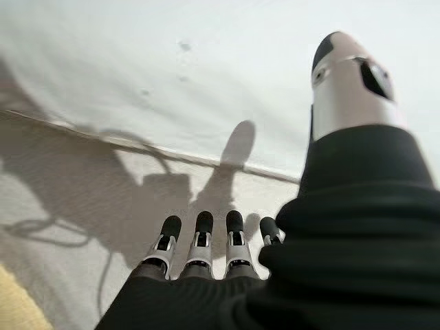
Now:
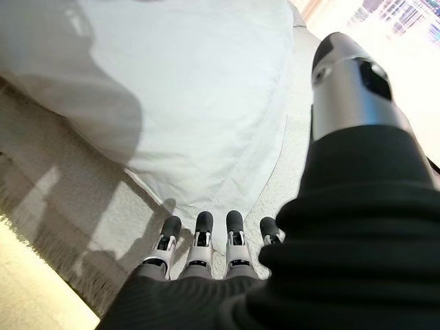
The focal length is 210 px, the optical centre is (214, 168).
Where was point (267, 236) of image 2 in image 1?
on the gripper
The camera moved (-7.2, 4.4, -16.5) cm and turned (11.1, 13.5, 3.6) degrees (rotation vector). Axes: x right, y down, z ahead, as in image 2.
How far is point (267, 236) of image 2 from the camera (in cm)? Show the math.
Same point in image 1: it moves with the camera, so can't triangulate
Depth ~ 11.4 cm
